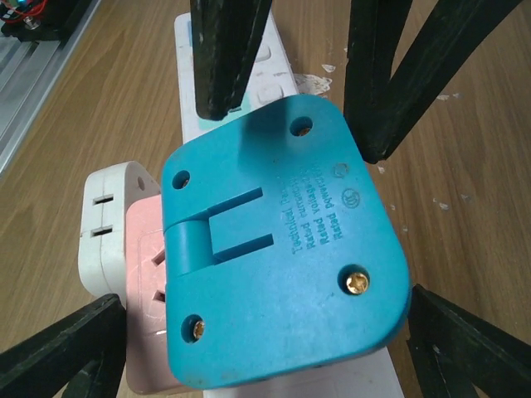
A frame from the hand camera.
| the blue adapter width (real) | 2.0 in. |
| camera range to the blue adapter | 2.5 in. |
